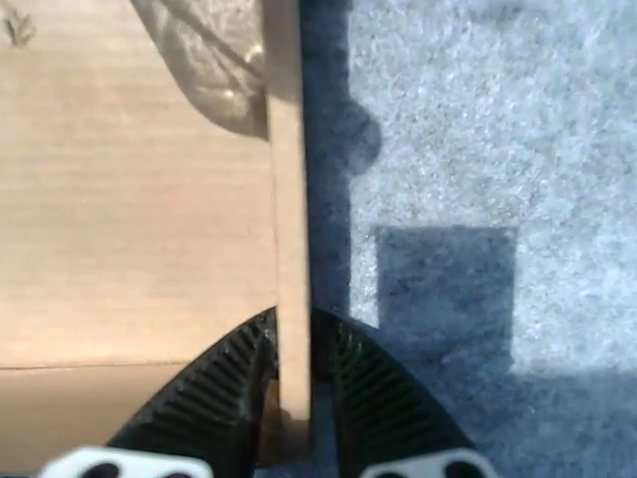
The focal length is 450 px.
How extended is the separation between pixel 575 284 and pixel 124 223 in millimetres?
121

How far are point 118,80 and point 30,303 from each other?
0.06 meters

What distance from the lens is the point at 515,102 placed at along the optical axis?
11.2 centimetres

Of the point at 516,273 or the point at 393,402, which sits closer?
the point at 393,402

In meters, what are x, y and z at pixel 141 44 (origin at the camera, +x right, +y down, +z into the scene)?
(-0.046, -0.048, 0.110)

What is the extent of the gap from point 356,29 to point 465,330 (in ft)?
0.28

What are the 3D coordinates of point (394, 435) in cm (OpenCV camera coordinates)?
(1.2, 3.7, 8.4)

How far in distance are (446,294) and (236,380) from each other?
6.2 centimetres

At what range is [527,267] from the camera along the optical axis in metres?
0.12

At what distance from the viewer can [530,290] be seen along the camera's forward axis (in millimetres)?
124

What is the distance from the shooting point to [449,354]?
5.08 inches

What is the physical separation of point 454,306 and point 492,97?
0.183ft

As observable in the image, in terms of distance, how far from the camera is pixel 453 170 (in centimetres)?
11.6

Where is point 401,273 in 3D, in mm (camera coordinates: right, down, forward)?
(20, 9, 124)

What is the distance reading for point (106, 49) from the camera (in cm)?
11.0

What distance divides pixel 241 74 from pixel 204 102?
11 millimetres

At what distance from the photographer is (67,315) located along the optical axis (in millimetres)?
123

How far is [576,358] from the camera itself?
0.13m

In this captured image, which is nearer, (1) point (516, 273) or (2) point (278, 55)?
(2) point (278, 55)

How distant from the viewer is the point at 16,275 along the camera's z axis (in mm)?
120

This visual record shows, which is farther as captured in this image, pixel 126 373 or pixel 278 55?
pixel 126 373
